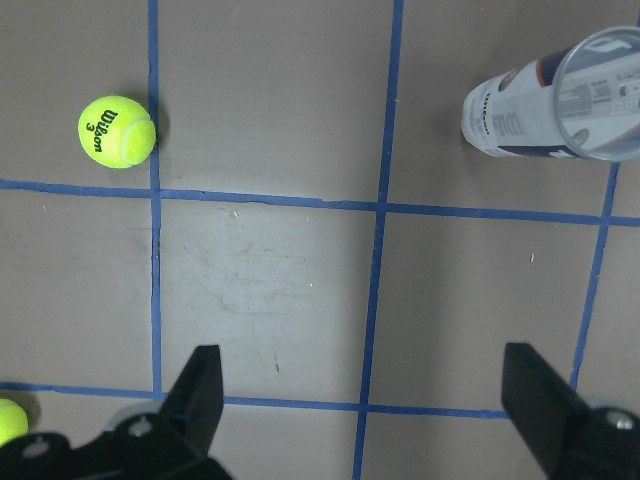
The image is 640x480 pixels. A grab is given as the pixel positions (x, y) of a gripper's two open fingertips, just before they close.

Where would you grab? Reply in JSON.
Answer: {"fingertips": [[117, 86], [124, 177]]}

